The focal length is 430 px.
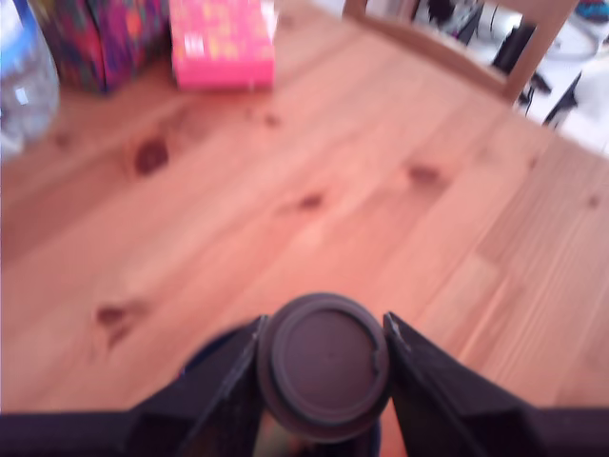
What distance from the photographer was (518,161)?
1.326ft

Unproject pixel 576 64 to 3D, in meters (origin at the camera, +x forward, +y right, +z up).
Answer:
(1.154, 0.721, 0.451)

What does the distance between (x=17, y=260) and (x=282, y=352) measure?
26.0 cm

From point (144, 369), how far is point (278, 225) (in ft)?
0.446

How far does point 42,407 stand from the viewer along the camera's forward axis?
23.9 cm

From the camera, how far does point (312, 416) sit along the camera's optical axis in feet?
0.326

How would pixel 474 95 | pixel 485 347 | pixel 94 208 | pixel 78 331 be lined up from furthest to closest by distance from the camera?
pixel 474 95
pixel 94 208
pixel 485 347
pixel 78 331

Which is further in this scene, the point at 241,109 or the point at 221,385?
the point at 241,109

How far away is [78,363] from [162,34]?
307 millimetres

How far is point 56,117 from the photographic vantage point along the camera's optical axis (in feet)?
1.199

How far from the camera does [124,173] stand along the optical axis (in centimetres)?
34.0

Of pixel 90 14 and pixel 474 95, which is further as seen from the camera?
pixel 474 95

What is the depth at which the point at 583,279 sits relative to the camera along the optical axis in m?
0.334

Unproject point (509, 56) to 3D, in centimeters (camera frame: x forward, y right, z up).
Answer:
(93.8, 43.9, 38.2)

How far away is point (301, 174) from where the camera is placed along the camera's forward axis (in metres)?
0.362

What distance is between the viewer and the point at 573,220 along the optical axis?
14.52 inches

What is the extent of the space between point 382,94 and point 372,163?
9.9cm

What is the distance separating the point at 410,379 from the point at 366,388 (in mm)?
14

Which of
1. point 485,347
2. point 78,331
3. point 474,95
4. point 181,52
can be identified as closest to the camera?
point 78,331

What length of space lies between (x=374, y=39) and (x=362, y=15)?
30.2 cm

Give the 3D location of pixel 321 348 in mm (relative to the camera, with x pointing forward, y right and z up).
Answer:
(109, 4, -30)

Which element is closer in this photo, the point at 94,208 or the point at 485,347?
the point at 485,347

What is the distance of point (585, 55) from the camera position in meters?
1.185
